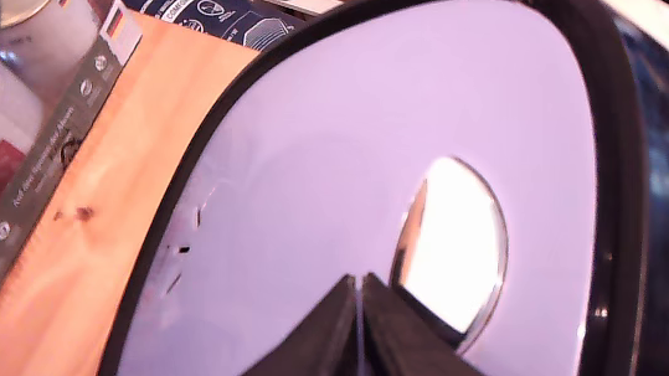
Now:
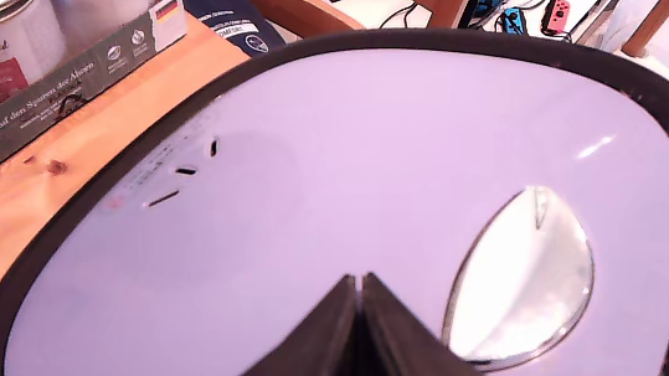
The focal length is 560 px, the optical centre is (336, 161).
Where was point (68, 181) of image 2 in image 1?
[100, 221]
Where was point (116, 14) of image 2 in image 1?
[71, 52]
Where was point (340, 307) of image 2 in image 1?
on the gripper
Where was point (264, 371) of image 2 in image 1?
on the gripper
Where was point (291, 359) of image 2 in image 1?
on the gripper
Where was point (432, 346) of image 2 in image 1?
on the gripper
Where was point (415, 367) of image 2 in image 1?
on the gripper
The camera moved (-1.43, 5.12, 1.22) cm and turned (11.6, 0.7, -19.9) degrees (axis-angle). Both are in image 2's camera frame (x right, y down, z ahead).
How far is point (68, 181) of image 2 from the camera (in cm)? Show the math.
Match in image 1: (100, 221)
Lens distortion: small
With the camera's turn undone = (100, 221) rotated by (-11.6, -0.7, 19.9) degrees = (59, 248)
Disparity in y = 248 - 181 = 67 px
Pixels from centre = 248 - 161 = 87 px
Depth = (focal length * move down - pixels from centre * move ahead) / disparity = (560 * 5.12 - 87 * 1.22) / 67 = (2867.2 - 106.14) / 67 = 2761.06 / 67 = 41.2 cm
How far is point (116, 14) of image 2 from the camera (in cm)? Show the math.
Match in image 1: (71, 52)
Lens distortion: small
With the camera's turn undone = (71, 52) rotated by (-11.6, -0.7, 19.9) degrees = (104, 82)
Disparity in y = 82 - 14 = 68 px
Pixels from centre = 82 - 161 = -79 px
Depth = (focal length * move down - pixels from centre * move ahead) / disparity = (560 * 5.12 - (-79) * 1.22) / 68 = (2867.2 - (-96.38)) / 68 = 2963.58 / 68 = 43.6 cm
